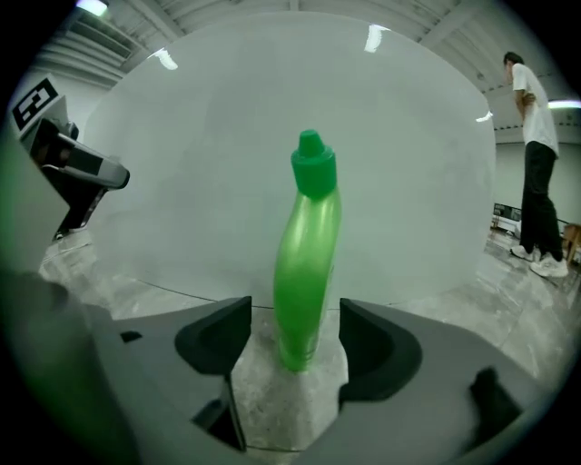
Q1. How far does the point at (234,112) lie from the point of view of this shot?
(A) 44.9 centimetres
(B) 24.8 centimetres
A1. (A)

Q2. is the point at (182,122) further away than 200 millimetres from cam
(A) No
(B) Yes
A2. (B)

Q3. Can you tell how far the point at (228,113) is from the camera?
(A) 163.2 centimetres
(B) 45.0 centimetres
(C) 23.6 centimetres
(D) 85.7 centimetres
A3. (B)

